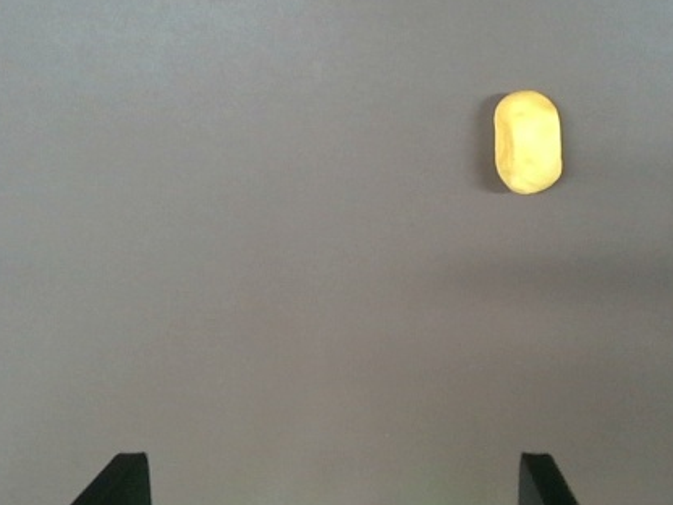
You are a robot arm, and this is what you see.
Query: Along its longest axis, how long is the yellow potato at x=526, y=120?
Options: 59 mm | 89 mm | 135 mm
Result: 89 mm
Query: Not the length, the width: how wide is the yellow potato at x=526, y=120?
Options: 262 mm | 55 mm | 120 mm
Result: 55 mm
